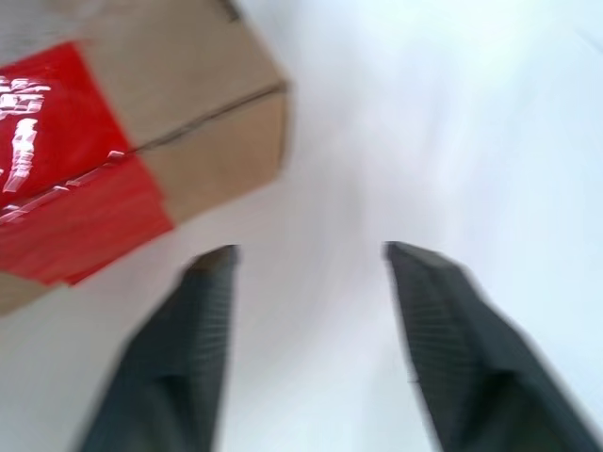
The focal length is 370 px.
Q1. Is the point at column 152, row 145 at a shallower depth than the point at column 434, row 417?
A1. No.

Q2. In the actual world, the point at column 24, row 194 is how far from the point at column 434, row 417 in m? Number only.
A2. 0.107

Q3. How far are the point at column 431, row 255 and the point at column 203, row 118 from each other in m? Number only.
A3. 0.069

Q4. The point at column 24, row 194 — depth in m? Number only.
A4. 0.091

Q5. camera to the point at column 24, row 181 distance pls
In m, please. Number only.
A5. 0.092

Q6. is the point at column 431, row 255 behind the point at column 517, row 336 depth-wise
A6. Yes.

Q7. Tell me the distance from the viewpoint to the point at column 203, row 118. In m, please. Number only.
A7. 0.102

